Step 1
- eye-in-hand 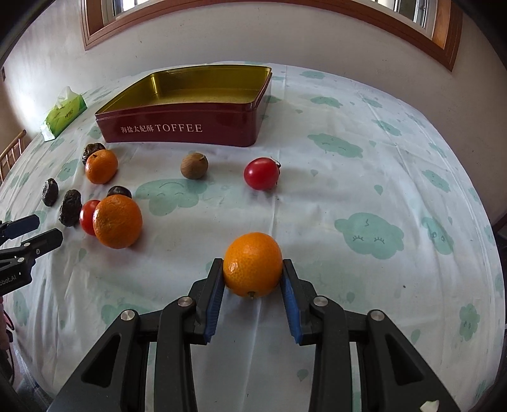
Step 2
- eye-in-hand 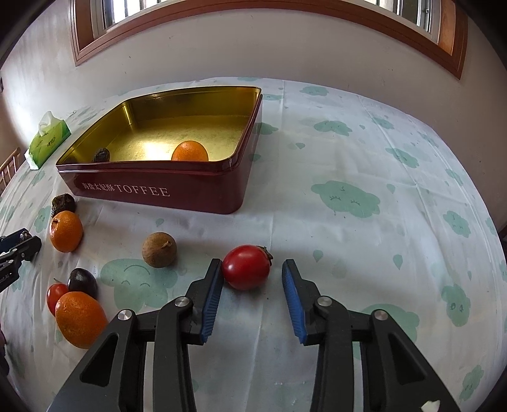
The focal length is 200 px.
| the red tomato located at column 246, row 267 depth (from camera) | 0.11 m. |
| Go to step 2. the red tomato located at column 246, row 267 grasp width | 0.03 m. |
